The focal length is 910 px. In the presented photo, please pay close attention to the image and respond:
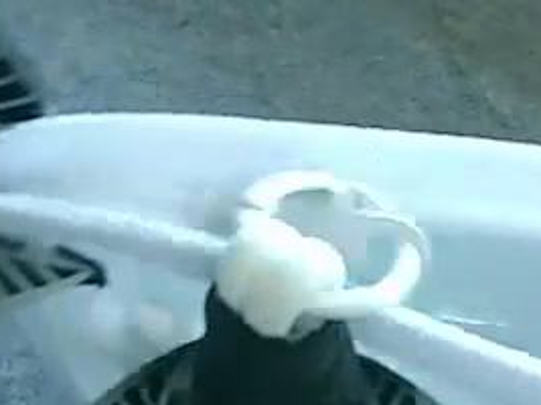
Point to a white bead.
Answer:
(272, 278)

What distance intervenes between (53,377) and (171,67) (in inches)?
6.59

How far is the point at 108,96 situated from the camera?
1.355 feet

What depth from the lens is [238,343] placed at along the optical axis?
0.111 meters

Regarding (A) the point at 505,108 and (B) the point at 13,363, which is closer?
(B) the point at 13,363

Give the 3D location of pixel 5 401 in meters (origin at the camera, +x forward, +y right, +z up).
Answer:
(0.315, -0.089, -0.067)

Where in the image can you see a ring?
(341, 221)

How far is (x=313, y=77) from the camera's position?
44.4 cm

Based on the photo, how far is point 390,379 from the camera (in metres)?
0.116

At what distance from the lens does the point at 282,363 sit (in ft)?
0.361

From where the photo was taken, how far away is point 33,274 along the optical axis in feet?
0.467

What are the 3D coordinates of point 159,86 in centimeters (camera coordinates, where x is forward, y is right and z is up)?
(42.2, -5.1, 5.4)

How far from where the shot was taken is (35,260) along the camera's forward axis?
5.63 inches

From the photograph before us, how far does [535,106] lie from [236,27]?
15.8 cm

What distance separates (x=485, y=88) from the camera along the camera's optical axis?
1.520ft

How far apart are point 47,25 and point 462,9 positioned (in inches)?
8.78

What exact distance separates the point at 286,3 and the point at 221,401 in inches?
15.12
